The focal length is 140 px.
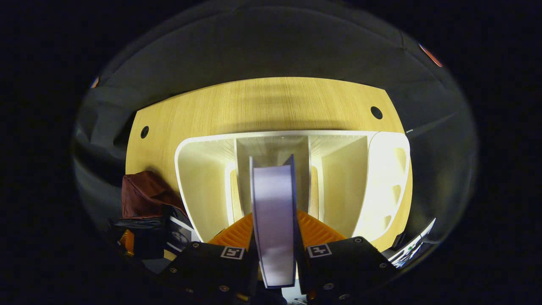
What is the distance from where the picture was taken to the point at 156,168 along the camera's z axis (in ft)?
1.03

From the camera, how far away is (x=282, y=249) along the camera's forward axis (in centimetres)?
9.6

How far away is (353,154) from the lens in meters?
0.18

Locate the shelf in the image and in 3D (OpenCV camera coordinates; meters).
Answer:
(203,178), at (-0.117, 0.043, 0.209)

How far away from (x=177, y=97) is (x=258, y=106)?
302 mm

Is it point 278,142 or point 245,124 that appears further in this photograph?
point 245,124

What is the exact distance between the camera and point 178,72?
0.21 meters

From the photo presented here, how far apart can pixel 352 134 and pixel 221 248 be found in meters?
0.17

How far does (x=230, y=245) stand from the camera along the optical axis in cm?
7.8

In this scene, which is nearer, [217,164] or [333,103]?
[217,164]

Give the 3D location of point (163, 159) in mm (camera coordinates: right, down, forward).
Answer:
(-330, 12, 318)

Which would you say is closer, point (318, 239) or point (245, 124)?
point (318, 239)

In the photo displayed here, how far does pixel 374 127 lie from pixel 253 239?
434mm

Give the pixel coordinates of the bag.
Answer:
(141,190)

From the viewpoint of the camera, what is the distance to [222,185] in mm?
281

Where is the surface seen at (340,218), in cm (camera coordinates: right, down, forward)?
(13.1, 13.6, 20.9)

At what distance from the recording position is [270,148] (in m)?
0.17

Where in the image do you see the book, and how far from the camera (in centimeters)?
(274,220), 11.0 centimeters

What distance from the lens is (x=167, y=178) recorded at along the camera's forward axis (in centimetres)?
31.0

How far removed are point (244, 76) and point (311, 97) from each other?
200mm
